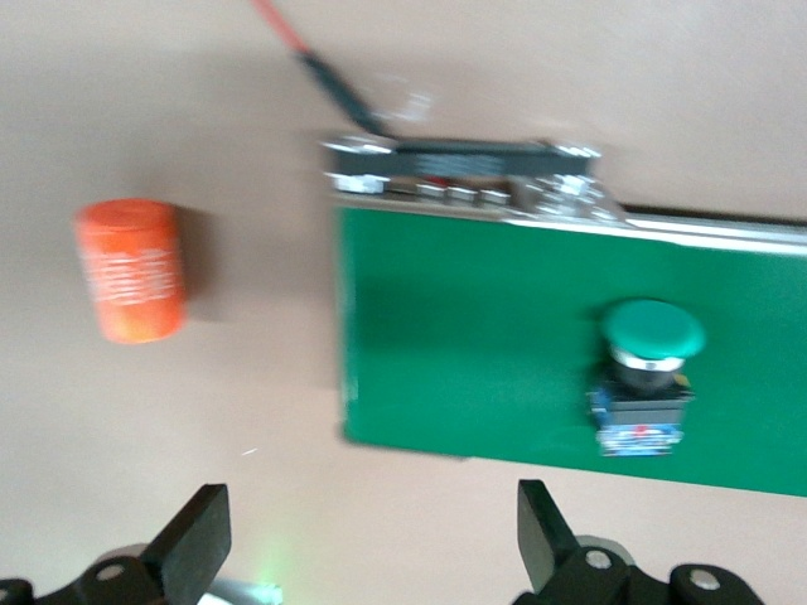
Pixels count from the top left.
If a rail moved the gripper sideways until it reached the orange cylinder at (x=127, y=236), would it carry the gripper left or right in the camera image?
left

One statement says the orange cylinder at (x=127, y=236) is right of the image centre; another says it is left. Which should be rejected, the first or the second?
the first

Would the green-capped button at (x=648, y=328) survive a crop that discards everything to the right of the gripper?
no

